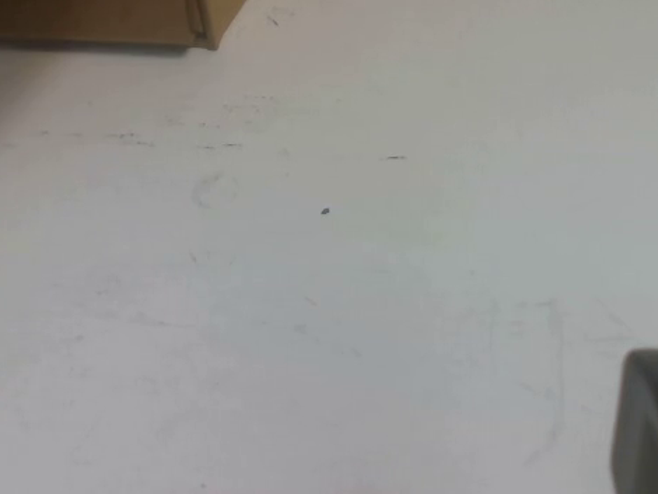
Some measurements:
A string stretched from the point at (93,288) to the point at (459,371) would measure 14.2 centimeters.
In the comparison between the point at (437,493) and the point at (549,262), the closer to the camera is the point at (437,493).
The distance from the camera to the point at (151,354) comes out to 29.7 centimeters.
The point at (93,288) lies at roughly 32.4 centimeters from the camera.
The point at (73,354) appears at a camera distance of 29.9 centimeters.
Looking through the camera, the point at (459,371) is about 28.2 centimeters away.
